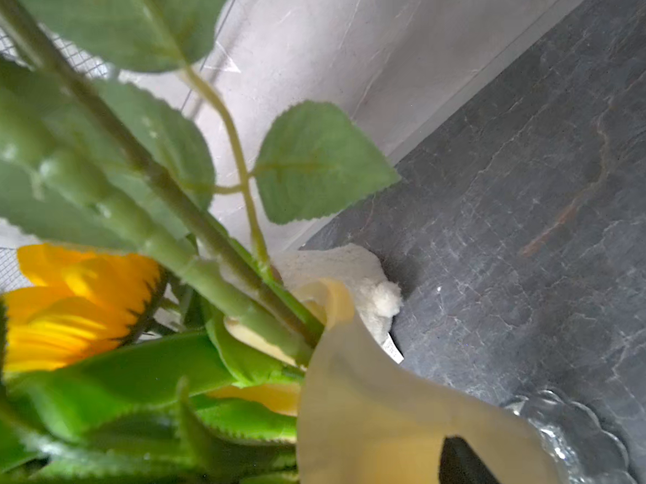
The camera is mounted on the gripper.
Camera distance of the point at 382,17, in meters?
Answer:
It's 0.323 m away.
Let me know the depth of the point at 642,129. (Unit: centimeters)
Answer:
Around 23.5 cm.
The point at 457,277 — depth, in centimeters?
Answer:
Around 32.8 cm.
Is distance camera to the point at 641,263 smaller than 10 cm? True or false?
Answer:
false
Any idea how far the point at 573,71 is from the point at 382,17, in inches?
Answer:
approx 6.4 in
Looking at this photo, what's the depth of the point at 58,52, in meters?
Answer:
Depth: 0.066 m.
